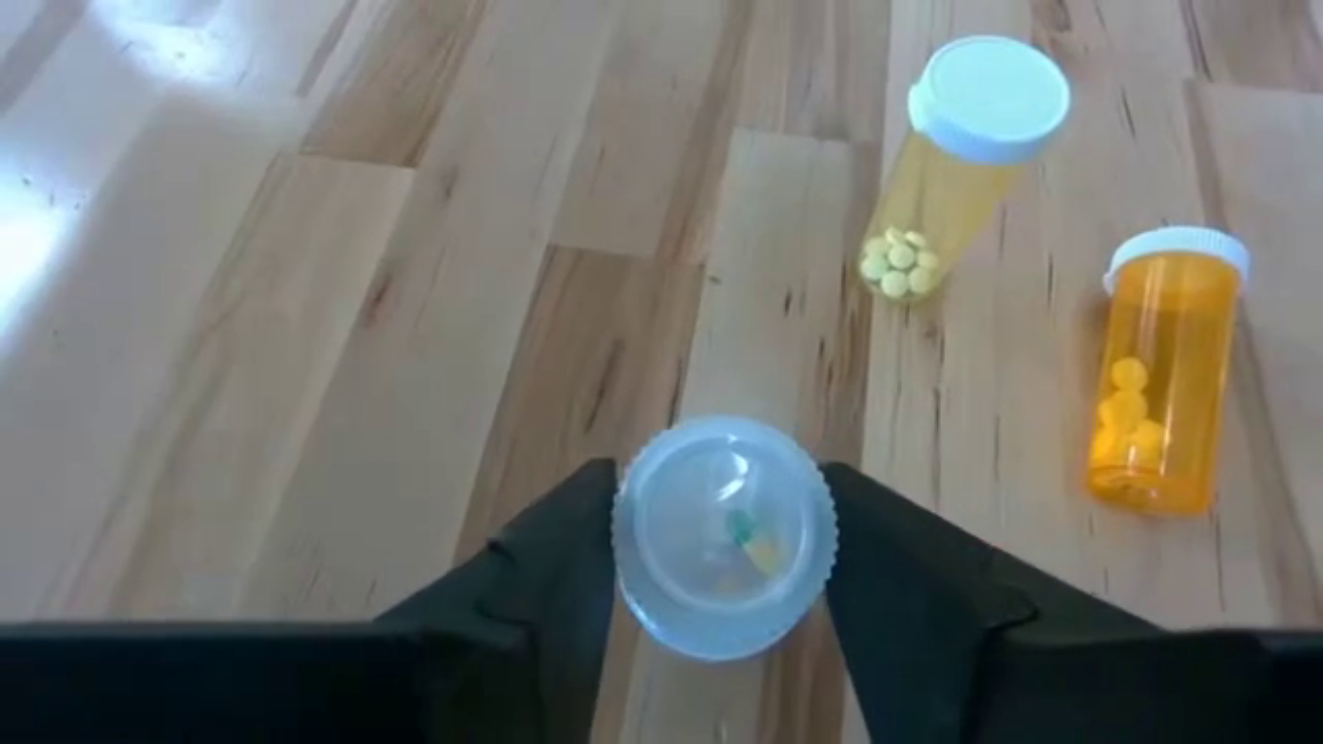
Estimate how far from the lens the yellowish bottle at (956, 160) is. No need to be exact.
The depth is 126mm.
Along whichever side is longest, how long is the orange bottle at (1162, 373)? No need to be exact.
Around 65mm long.
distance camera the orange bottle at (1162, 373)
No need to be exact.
Looks like 149mm.
